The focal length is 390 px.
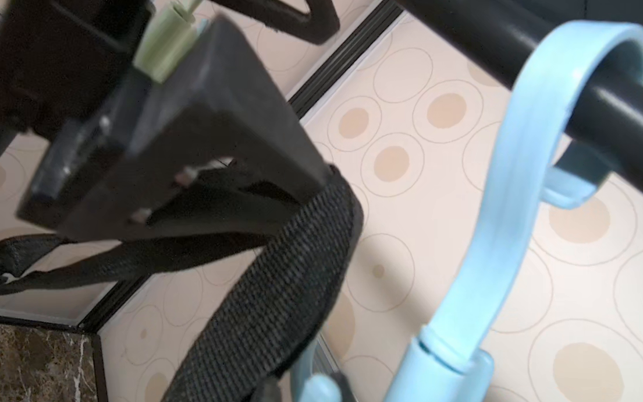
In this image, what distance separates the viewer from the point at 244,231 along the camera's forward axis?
4.64 inches

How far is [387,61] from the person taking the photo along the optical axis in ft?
2.253

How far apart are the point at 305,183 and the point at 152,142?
42 millimetres

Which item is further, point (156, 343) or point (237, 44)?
point (156, 343)

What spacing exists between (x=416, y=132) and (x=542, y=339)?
304 mm

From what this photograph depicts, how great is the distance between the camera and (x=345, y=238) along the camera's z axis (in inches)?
4.25

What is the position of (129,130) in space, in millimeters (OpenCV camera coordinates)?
(-36, -13, 71)

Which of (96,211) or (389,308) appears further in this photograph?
(389,308)

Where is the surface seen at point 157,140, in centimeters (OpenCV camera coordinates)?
(-2.9, -1.0, 6.7)

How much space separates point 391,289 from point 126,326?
1.869ft

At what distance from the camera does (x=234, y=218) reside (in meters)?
0.112

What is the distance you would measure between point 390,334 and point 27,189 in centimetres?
50.6

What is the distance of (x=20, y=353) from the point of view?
649 mm

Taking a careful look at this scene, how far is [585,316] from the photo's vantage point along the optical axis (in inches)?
17.29

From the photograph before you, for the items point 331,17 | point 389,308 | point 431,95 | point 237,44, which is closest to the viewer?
point 237,44

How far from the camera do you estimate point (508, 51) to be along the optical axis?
0.112 metres

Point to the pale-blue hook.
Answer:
[491,227]

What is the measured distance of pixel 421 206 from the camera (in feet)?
1.870
